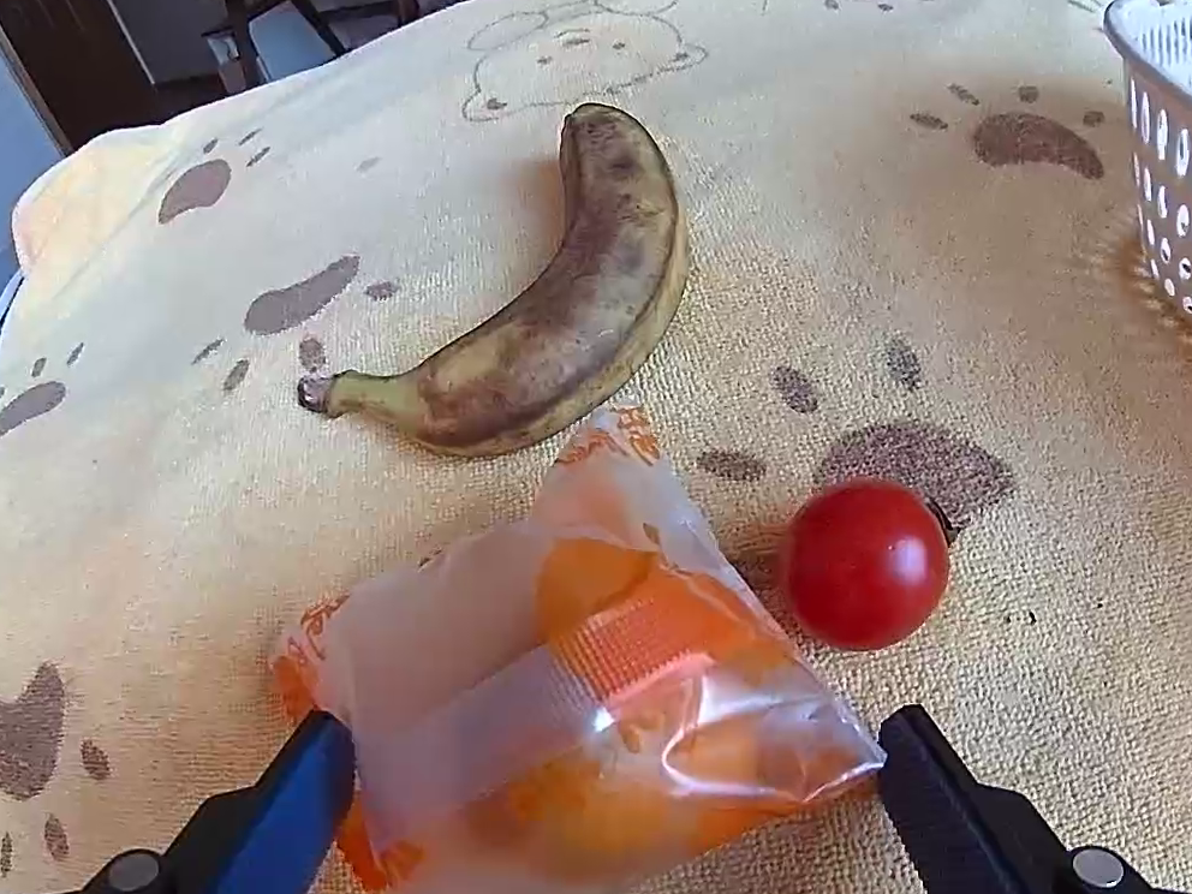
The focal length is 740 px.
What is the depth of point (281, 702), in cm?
14.4
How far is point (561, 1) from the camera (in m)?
0.295
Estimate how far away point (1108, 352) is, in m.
0.150
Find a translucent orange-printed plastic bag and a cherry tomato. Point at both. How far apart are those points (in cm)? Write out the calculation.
Translucent orange-printed plastic bag: pixel (571, 707), depth ≈ 8.9 cm
Cherry tomato: pixel (864, 554), depth ≈ 11.4 cm
Difference in the image plane ≈ 4.9 cm
Depth difference = 11.4 - 8.9 = 2.5 cm
Distance = √(difference in the image plane² + depth difference²) = √(4.9² + 2.5²) = 5.5 cm
